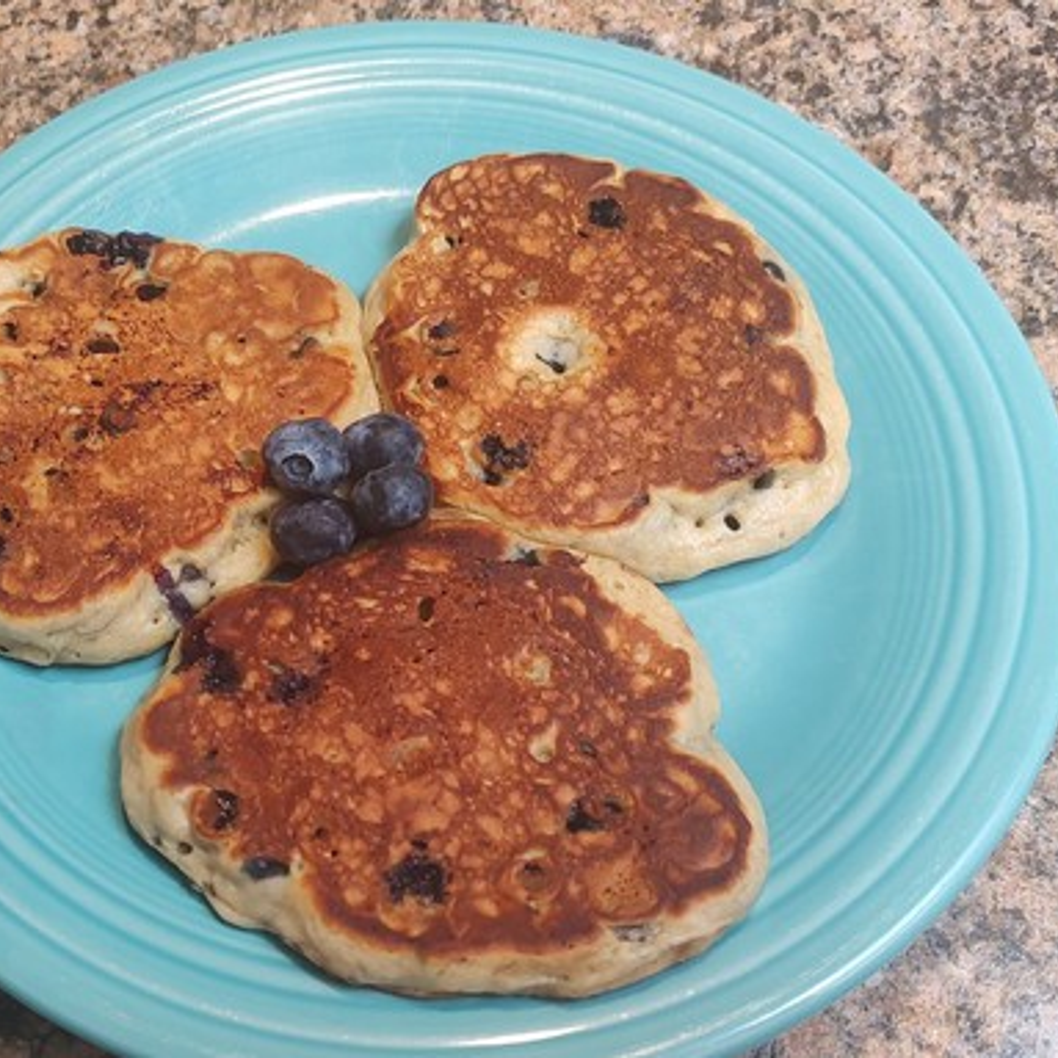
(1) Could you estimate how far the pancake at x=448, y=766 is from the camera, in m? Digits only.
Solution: 0.365
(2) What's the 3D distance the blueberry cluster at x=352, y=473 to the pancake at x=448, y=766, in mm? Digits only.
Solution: 64
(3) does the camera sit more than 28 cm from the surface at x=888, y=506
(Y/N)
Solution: Y
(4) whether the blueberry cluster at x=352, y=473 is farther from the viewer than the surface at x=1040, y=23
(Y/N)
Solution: N
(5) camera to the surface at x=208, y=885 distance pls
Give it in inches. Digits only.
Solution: 14.4
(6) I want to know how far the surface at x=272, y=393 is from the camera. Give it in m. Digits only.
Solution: 0.405
